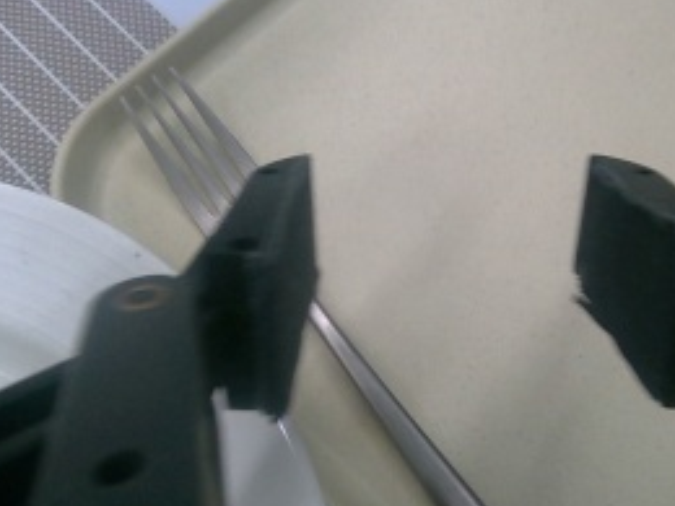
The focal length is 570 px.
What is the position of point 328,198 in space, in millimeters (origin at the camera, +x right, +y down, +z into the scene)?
(-2, -16, 169)

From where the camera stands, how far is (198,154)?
17.4cm

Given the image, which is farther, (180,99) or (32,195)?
(180,99)

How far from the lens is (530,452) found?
148 millimetres

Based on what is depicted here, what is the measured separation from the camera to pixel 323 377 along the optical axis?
157 mm

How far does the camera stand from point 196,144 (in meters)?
0.175

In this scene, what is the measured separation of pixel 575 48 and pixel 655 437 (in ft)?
0.407

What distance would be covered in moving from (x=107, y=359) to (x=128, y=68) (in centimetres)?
14.1

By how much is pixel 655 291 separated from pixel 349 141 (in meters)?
0.109

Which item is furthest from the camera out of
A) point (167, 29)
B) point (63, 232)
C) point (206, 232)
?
point (167, 29)

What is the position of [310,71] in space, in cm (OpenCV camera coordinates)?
(-0.8, -5.7, 17.9)

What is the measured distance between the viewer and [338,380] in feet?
0.513

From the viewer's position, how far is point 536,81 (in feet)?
0.574

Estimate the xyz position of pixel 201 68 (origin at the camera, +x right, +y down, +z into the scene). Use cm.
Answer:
(-4.1, -5.7, 18.1)

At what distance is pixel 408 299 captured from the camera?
160 mm

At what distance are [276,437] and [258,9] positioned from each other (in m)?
0.132

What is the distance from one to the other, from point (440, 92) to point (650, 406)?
11.3 cm

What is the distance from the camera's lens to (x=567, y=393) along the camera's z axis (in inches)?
5.95

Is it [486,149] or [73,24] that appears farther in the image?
[73,24]

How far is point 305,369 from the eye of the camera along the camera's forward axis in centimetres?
15.8

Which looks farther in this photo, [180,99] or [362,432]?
[180,99]

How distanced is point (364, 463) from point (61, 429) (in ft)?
0.339

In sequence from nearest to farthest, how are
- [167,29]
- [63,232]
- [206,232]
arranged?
[63,232] → [206,232] → [167,29]
